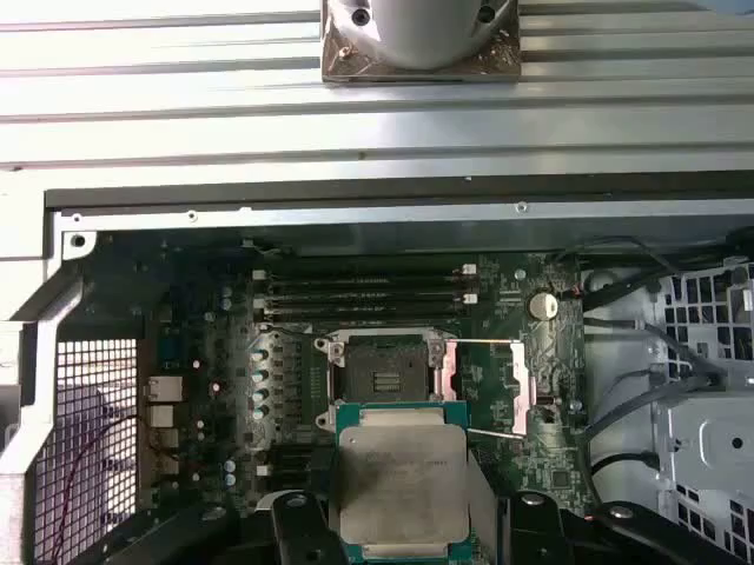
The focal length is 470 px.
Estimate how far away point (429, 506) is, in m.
0.15
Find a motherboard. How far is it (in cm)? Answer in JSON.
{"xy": [278, 338], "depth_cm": 34.0}
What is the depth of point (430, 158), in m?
0.37
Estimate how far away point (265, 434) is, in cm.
33.5
